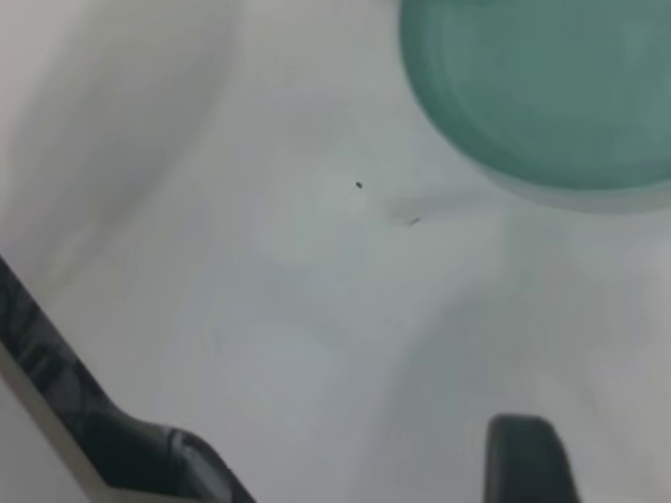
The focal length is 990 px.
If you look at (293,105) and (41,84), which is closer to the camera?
(293,105)

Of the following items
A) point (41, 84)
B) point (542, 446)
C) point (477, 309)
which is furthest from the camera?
point (41, 84)

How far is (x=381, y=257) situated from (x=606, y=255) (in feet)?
0.316

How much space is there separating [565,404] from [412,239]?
98 mm

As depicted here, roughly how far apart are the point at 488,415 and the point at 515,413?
0.010 meters

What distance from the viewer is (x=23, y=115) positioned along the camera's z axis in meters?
0.564

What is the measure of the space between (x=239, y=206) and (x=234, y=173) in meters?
0.018

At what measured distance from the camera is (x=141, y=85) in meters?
0.531

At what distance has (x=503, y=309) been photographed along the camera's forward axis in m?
0.403

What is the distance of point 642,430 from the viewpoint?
14.39 inches

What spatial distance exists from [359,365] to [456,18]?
0.530ft

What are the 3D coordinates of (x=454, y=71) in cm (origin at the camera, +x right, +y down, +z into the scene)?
(5.3, -8.0, 44.0)

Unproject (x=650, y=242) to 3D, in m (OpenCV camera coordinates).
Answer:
(0.121, -0.003, 0.386)

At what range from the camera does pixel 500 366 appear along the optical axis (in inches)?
15.61

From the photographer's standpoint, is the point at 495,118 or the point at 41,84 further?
the point at 41,84

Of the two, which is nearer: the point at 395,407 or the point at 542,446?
the point at 542,446

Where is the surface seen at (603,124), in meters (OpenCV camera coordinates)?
(0.108, -0.051, 0.405)

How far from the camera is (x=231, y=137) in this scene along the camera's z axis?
49.3cm

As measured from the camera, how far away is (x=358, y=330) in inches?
16.88

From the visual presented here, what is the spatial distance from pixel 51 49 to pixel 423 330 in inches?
11.57

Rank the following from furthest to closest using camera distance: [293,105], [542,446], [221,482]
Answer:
[221,482], [293,105], [542,446]

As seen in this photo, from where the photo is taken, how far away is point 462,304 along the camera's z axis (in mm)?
412

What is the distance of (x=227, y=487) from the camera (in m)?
1.293
